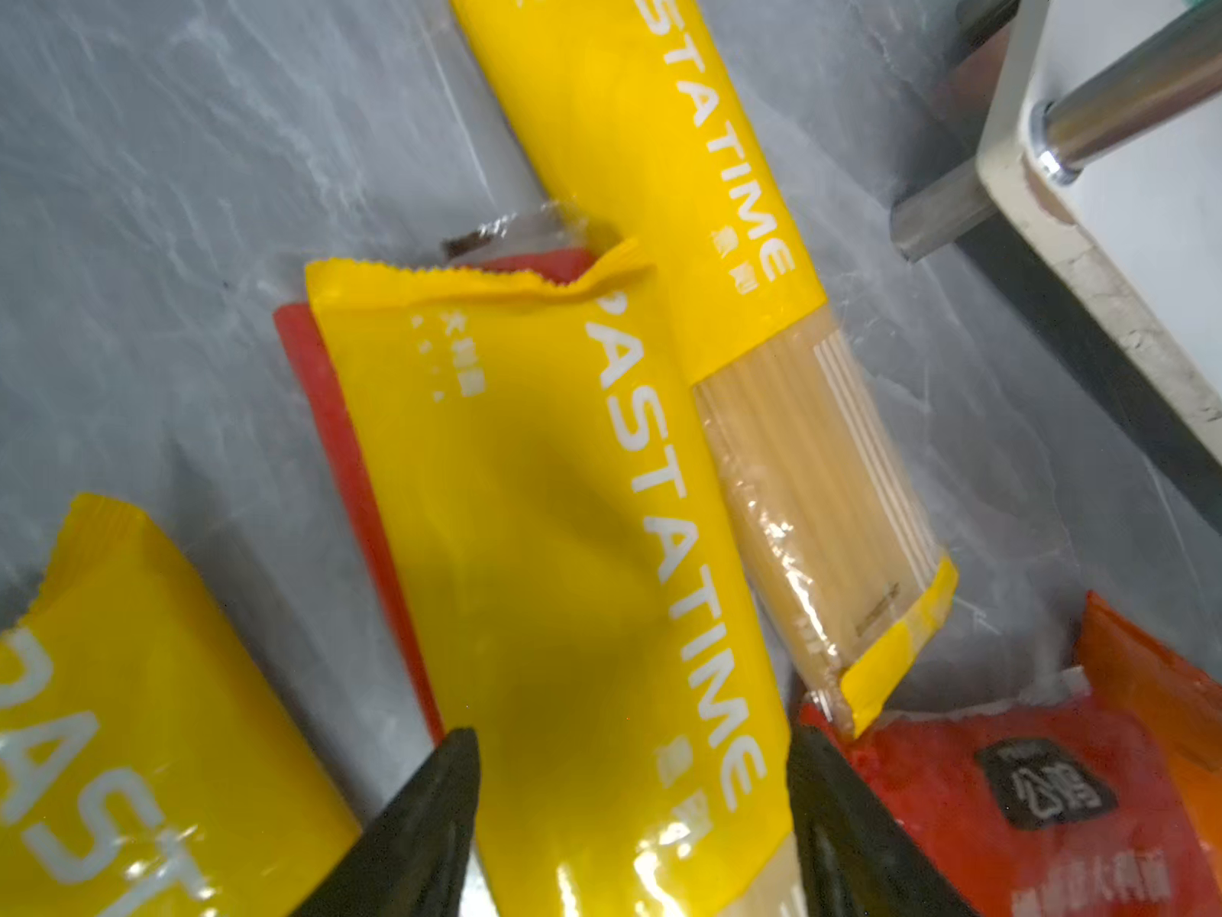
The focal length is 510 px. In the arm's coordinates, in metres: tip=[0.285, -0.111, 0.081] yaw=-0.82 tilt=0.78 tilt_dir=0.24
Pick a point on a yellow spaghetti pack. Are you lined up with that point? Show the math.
Yellow spaghetti pack: at (136, 791)
Going straight down, the gripper lands at: (599, 718)
Error right in the picture ≈ -0.085 m
Error up in the picture ≈ -0.007 m
Picture right, in the arm's axes = (cos(yaw), sin(yaw)) = (cos(-0.82), sin(-0.82)) = (0.682, -0.731)
Picture up, in the arm's axes = (-sin(yaw), cos(yaw)) = (0.731, 0.682)
Move = error right * picture right + error up * picture up = -0.085 * (0.682, -0.731) + (-0.007) * (0.731, 0.682) = (-0.063, 0.057) m
New position = tip + move = (0.285, -0.111) + (-0.063, 0.057) = (0.222, -0.054) m
Distance to move = sqrt((-0.063)^2 + 0.057^2) = 0.085 m
Lined up (within 0.02 m)? 0.085 >= 0.02, so no
